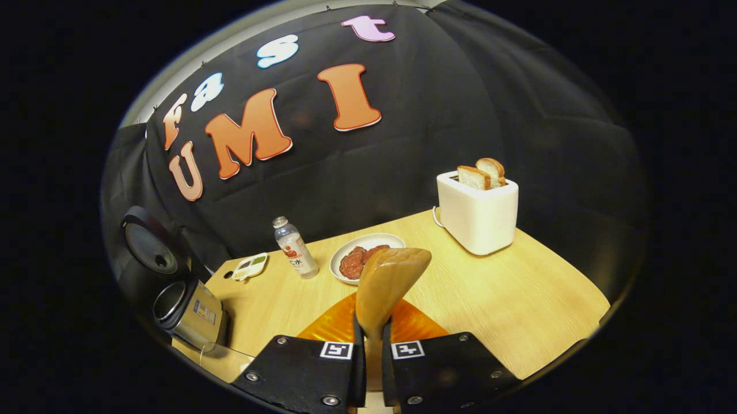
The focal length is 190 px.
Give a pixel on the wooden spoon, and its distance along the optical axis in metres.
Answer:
(387, 282), 0.082 metres

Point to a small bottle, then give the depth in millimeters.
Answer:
(295,247), 421 millimeters

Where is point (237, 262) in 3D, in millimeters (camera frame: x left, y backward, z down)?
(622, -677, 274)

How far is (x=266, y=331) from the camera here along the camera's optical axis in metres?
0.27

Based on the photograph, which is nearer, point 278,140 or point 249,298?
point 249,298

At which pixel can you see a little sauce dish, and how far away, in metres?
(250, 265), 0.582 metres

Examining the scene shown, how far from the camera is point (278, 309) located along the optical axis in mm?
346

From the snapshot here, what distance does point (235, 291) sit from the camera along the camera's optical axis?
451 mm

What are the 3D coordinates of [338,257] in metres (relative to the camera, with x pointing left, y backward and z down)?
(0.085, -0.485, 0.145)

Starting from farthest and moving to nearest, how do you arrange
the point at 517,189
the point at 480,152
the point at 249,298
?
1. the point at 480,152
2. the point at 249,298
3. the point at 517,189

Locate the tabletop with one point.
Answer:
[518,298]

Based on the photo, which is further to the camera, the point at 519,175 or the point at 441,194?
the point at 519,175

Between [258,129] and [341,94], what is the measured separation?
1.077 ft

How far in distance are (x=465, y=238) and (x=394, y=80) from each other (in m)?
0.62

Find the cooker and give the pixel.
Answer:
(187, 314)

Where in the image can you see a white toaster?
(477, 213)

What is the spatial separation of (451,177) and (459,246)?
0.632 feet

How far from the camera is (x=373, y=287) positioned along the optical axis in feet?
0.27

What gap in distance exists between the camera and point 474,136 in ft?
1.92

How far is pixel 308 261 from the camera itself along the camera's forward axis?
0.45 metres

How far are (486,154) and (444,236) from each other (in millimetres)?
460

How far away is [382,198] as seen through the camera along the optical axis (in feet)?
2.20

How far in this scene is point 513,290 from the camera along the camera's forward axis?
0.22m
